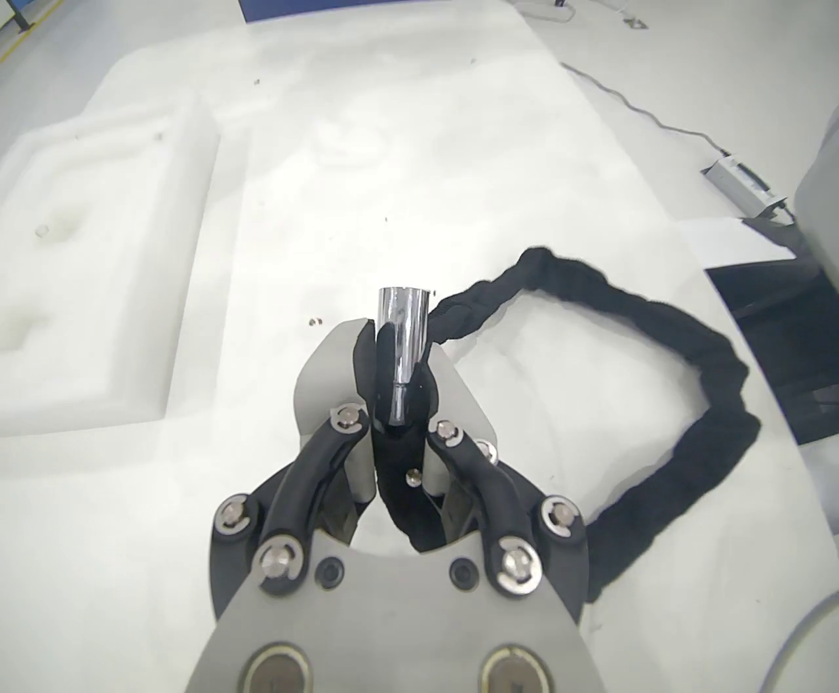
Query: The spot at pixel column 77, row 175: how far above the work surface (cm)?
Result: Its height is 2.7 cm.
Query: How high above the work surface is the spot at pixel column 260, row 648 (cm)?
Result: It's 12.3 cm up.
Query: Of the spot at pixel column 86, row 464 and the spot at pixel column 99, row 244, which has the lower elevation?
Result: The spot at pixel column 86, row 464 is lower.
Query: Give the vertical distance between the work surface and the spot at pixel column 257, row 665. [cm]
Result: It's 12.5 cm up.
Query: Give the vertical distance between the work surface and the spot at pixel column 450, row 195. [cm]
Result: Its height is 0.0 cm.
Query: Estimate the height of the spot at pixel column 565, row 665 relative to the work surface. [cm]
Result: Its height is 12.4 cm.
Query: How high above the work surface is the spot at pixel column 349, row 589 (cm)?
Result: Its height is 11.9 cm.
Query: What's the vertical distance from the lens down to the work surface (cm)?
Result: It's 18.7 cm up.
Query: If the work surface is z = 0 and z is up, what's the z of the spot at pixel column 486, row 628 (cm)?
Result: Its height is 12.1 cm.
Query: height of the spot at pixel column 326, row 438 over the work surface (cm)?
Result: It's 10.3 cm up.
